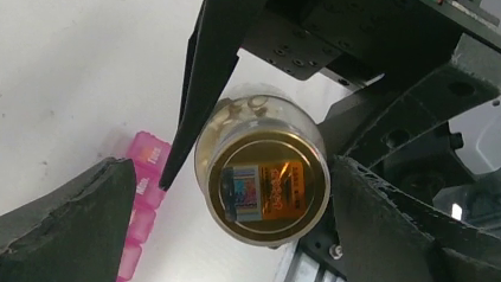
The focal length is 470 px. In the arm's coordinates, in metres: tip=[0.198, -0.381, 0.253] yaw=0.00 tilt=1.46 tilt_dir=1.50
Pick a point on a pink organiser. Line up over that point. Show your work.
Pink organiser: pixel (149, 152)
Going straight down, the gripper lands at: (230, 166)
Gap right in the picture ~ 0.039 m, ignoring height (the point only appears left of the landing spot because of the viewpoint)
Gap up in the picture ~ 0.104 m
Picture right, in the arm's axes = (cos(yaw), sin(yaw)) = (cos(0.00), sin(0.00)) = (1.000, 0.000)
Picture up, in the arm's axes = (-sin(yaw), cos(yaw)) = (0.000, 1.000)
Move = gap right * picture right + gap up * picture up = 0.039 * (1.000, 0.000) + 0.104 * (0.000, 1.000) = (0.039, 0.104) m
Goal = tip + move = (0.198, -0.381) + (0.039, 0.104) = (0.237, -0.277) m
Distance to move = sqrt(0.039**2 + 0.104**2) = 0.111 m
Lined up before moving (within 0.02 m)? 0.111 >= 0.02, so no
